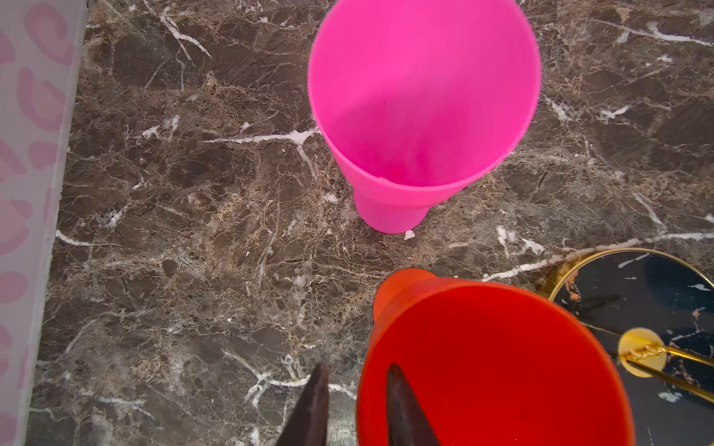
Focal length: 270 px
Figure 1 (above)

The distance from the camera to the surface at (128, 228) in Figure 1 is 27.5 centimetres.
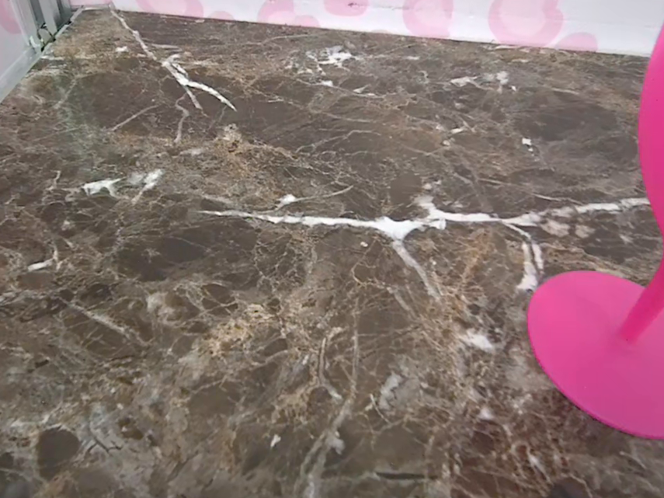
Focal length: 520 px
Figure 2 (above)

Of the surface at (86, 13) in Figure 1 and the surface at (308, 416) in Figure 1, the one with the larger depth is the surface at (86, 13) in Figure 1.
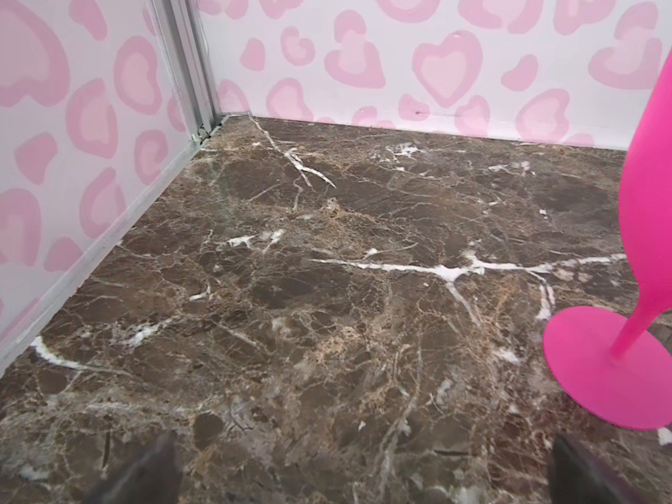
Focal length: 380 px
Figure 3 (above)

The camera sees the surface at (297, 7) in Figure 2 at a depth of 41.9 centimetres.
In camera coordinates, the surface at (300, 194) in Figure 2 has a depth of 28.4 centimetres.
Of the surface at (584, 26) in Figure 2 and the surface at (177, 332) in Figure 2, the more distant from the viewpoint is the surface at (584, 26) in Figure 2.
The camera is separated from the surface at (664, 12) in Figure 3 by 32.5 centimetres.
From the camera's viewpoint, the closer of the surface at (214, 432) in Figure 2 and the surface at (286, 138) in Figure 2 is the surface at (214, 432) in Figure 2.
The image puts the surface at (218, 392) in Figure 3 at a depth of 22.1 centimetres.
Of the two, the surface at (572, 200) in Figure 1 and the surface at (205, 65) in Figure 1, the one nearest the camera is the surface at (572, 200) in Figure 1.
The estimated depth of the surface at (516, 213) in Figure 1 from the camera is 24.9 centimetres.
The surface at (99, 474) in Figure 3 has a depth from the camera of 19.7 centimetres.
